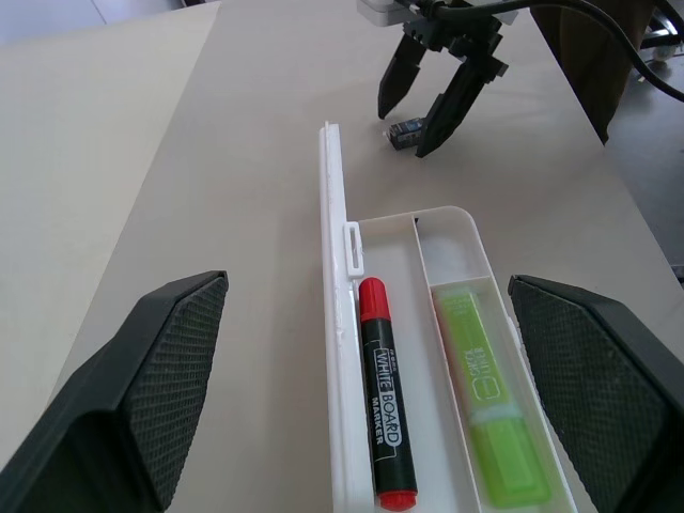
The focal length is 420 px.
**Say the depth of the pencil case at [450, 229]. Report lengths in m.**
approximately 0.281m

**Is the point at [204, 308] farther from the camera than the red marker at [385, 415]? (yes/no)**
no

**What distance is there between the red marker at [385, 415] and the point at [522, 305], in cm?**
approximately 11.4cm

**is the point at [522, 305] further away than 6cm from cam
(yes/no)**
yes

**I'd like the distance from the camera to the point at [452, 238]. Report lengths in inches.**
approximately 10.9in

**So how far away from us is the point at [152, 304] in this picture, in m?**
approximately 0.074m

